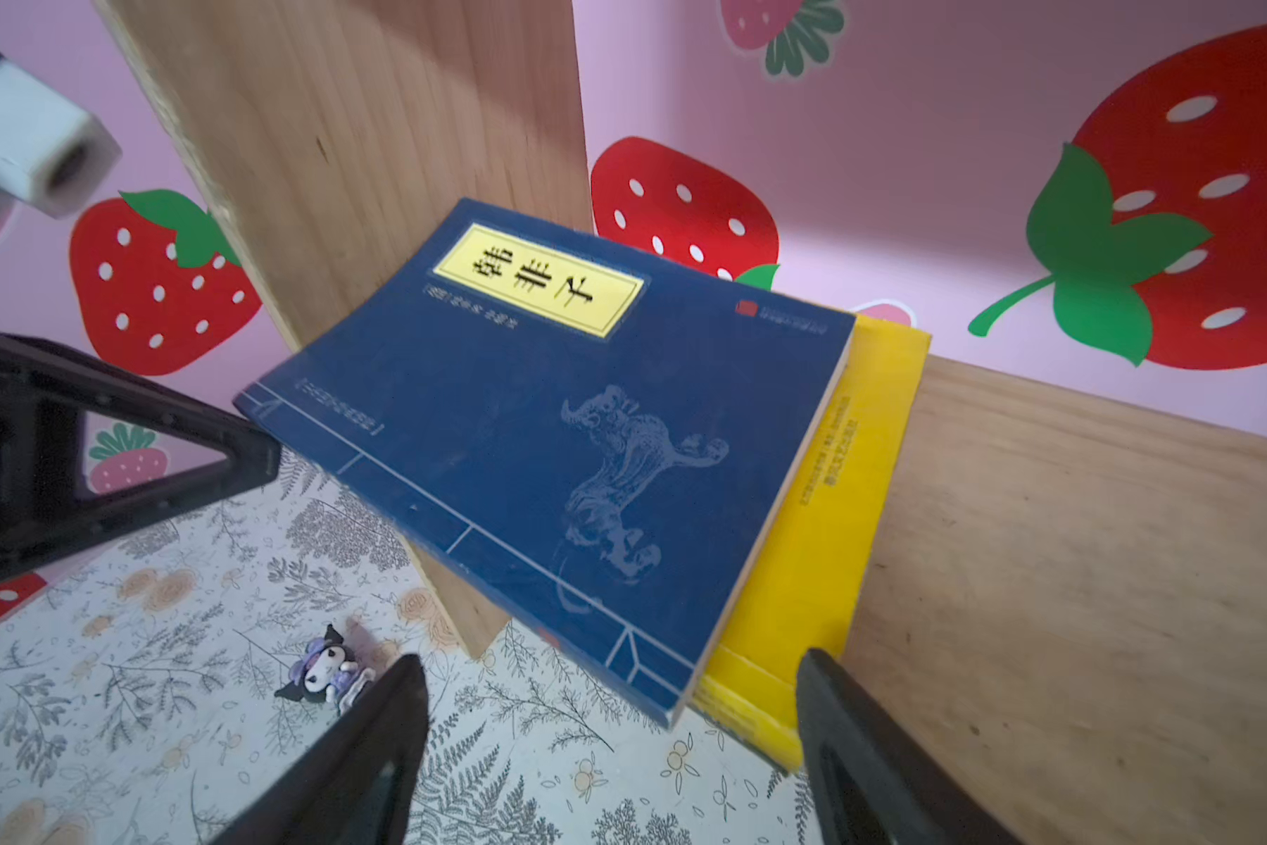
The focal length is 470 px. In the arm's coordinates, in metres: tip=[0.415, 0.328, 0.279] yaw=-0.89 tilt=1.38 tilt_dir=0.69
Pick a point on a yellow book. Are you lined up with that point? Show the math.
Yellow book: at (821, 547)
Spot straight below the gripper: (607, 690)
Offset right in the image ≈ 0.054 m
Offset up in the image ≈ 0.031 m
Image right, in the arm's axes = (cos(yaw), sin(yaw)) = (cos(-0.89), sin(-0.89)) = (0.629, -0.777)
Image up, in the arm's axes = (-sin(yaw), cos(yaw)) = (0.777, 0.629)
Move = offset right × image right + offset up × image up = 0.054 × (0.629, -0.777) + 0.031 × (0.777, 0.629) = (0.058, -0.022) m
Goal = tip + move = (0.415, 0.328) + (0.058, -0.022) = (0.473, 0.306) m
Length of the move = √(0.058² + (-0.022)²) = 0.062 m
Lined up (within 0.02 m)? 0.062 ≥ 0.02, so no
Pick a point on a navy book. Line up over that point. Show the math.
Navy book: at (564, 438)
Spot straight below the gripper: (607, 690)
Offset right in the image ≈ -0.012 m
Offset up in the image ≈ 0.060 m
Image right, in the arm's axes = (cos(yaw), sin(yaw)) = (cos(-0.89), sin(-0.89)) = (0.629, -0.777)
Image up, in the arm's axes = (-sin(yaw), cos(yaw)) = (0.777, 0.629)
Move = offset right × image right + offset up × image up = -0.012 × (0.629, -0.777) + 0.060 × (0.777, 0.629) = (0.039, 0.047) m
Goal = tip + move = (0.415, 0.328) + (0.039, 0.047) = (0.454, 0.375) m
Length of the move = √(0.039² + 0.047²) = 0.061 m
Lined up already (within 0.02 m)? 0.061 ≥ 0.02, so no
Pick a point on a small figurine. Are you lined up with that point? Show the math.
Small figurine: at (324, 670)
Spot straight below the gripper: (607, 690)
Offset right in the image ≈ -0.219 m
Offset up in the image ≈ 0.121 m
Image right, in the arm's axes = (cos(yaw), sin(yaw)) = (cos(-0.89), sin(-0.89)) = (0.629, -0.777)
Image up, in the arm's axes = (-sin(yaw), cos(yaw)) = (0.777, 0.629)
Move = offset right × image right + offset up × image up = -0.219 × (0.629, -0.777) + 0.121 × (0.777, 0.629) = (-0.044, 0.246) m
Goal = tip + move = (0.415, 0.328) + (-0.044, 0.246) = (0.371, 0.574) m
Length of the move = √((-0.044)² + 0.246²) = 0.250 m
Lined up (within 0.02 m)? 0.250 ≥ 0.02, so no
